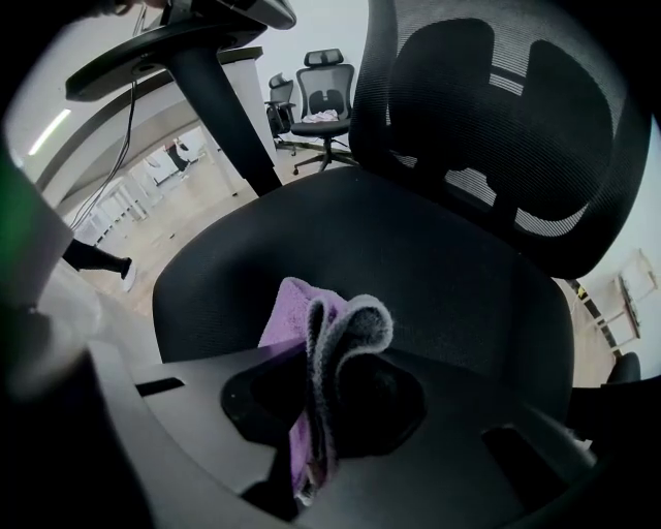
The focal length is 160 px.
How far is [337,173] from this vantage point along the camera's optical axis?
26.3 cm

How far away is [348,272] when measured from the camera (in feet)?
0.482

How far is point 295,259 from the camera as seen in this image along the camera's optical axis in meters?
0.155

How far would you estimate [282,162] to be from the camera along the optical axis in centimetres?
161.0

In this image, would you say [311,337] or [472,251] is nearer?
[311,337]

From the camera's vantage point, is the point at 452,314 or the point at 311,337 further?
the point at 452,314

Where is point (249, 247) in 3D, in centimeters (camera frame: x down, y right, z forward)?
(-1.7, -9.2, 16.2)

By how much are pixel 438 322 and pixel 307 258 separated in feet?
0.440

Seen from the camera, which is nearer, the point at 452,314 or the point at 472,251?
the point at 452,314

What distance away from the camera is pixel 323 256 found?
0.158 m

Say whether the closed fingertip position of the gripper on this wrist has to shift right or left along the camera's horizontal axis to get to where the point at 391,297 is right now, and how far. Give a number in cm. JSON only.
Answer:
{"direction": "right", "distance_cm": 5.9}

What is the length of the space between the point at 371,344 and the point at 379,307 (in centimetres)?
2.2

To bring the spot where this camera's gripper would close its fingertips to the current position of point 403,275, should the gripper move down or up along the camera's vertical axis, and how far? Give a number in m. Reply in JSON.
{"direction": "up", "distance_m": 0.041}

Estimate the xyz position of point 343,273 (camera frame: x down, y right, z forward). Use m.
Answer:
(0.010, 0.011, 0.146)

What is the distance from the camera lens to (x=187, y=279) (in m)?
0.139

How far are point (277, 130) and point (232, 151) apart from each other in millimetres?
2043

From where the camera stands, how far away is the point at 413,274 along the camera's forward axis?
142 mm

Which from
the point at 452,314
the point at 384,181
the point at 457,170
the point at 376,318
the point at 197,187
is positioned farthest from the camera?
the point at 197,187

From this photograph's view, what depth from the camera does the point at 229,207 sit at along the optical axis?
1126mm

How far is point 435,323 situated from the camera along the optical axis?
0.111 m

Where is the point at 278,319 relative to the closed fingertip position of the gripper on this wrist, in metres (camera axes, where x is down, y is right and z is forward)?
(-0.007, -0.036, 0.011)

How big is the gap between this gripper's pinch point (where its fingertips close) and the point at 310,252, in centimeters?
8.5

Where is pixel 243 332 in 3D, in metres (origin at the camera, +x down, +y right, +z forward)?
(0.058, -0.075, 0.115)

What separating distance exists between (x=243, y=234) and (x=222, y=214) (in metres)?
1.237

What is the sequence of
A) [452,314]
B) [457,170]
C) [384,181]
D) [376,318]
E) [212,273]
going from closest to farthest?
[376,318] → [452,314] → [212,273] → [457,170] → [384,181]

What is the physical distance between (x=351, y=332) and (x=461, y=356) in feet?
0.317

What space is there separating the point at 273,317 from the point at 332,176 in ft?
0.805
